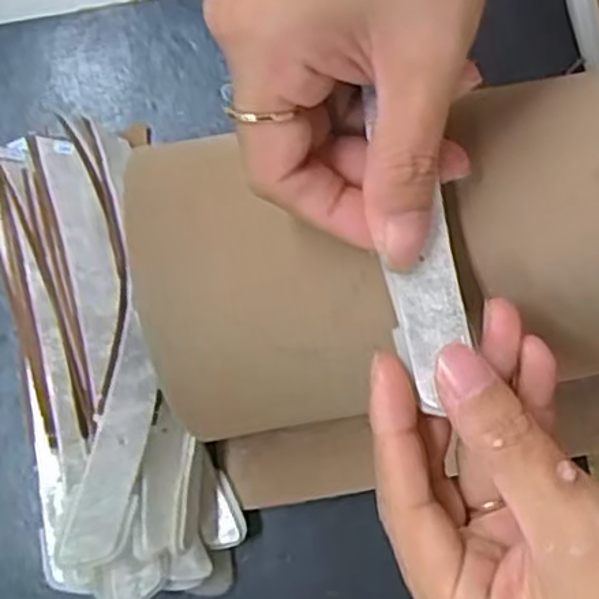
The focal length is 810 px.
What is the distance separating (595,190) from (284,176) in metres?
0.102

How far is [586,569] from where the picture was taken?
7.85 inches

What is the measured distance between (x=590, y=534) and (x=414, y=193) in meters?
0.098

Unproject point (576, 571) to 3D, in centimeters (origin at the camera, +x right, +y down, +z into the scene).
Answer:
(6.9, 6.8, 20.0)

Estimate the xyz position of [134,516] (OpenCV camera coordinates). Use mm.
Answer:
(-62, 82, 323)

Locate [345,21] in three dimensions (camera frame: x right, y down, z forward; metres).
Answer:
(0.012, -0.069, 0.198)

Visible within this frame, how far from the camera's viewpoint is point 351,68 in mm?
209

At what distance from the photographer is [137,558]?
326 mm

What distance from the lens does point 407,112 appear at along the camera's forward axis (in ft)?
0.680

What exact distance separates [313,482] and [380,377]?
139 mm

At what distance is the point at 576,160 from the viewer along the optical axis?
0.244 metres

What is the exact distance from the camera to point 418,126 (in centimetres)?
20.8

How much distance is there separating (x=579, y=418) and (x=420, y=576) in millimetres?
160

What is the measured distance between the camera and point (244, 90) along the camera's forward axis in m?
0.206

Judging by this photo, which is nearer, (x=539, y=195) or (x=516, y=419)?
(x=516, y=419)

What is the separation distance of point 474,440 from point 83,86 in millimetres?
280

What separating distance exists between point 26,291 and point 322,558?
0.172 m

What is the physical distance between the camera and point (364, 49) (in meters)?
0.206

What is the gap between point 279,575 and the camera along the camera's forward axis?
0.353 m

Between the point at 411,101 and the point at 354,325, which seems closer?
the point at 411,101

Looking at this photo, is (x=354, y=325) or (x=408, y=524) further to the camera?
(x=354, y=325)
